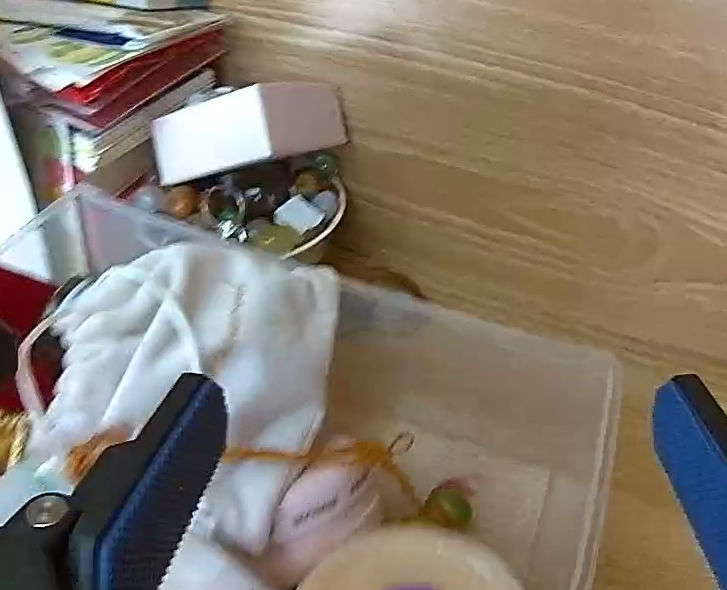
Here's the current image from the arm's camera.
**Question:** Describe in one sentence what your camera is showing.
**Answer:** Blue and black gripper jaws are open over a clear plastic container holding a white cloth pouch and other small items, with a bowl of stones and beads, a pale box and a stack of books or papers behind it on a wood-grain surface.

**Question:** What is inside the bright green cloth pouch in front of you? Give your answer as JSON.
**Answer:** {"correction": "The cloth pouch is white, not bright green.", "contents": "can't be seen"}

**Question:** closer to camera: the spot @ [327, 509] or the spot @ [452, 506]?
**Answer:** The spot @ [327, 509].

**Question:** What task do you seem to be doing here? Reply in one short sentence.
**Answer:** I seem to be reaching into a container of small items, perhaps to pick one up or put one down.

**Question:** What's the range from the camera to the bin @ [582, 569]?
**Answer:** 15.5 centimetres.

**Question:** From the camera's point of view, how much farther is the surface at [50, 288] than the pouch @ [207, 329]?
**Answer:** 6.6 centimetres.

